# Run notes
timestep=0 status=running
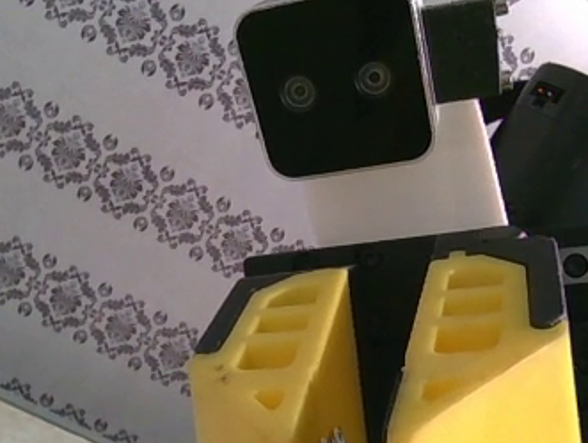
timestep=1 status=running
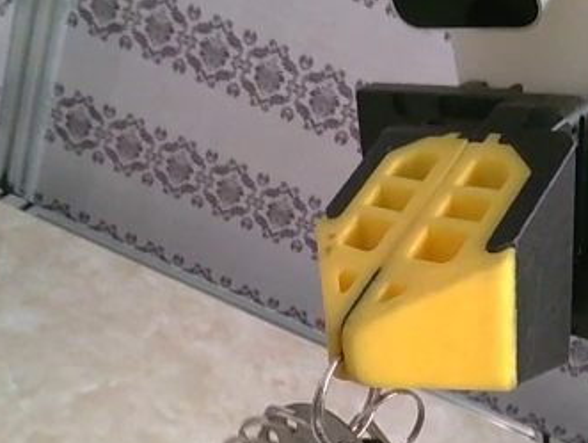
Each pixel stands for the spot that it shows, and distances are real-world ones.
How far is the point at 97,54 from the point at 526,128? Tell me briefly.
Around 0.65 m, point to point.
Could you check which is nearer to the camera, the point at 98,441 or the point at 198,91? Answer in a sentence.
The point at 98,441 is nearer.
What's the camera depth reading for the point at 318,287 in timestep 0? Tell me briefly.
Around 0.15 m.
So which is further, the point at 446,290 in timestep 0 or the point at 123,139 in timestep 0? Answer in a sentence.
The point at 123,139 in timestep 0 sits farther back.
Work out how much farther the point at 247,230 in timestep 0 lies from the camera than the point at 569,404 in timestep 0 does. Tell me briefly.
Roughly 0.58 m.
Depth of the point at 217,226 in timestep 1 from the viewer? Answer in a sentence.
I'd say 0.78 m.
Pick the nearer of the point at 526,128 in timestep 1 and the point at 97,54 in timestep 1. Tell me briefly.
Going with the point at 526,128 in timestep 1.
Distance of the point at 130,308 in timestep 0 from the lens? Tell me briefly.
Approximately 0.70 m.
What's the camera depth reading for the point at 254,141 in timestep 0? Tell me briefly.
Close to 0.67 m.
